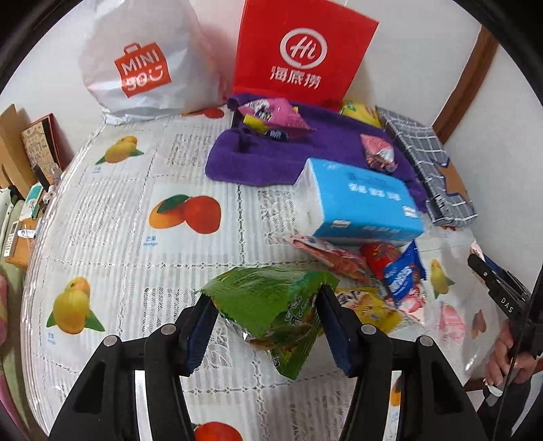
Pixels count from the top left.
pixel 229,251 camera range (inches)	8
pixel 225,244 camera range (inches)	8
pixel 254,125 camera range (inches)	11
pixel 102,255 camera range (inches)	7
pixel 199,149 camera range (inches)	11
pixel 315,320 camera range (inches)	4
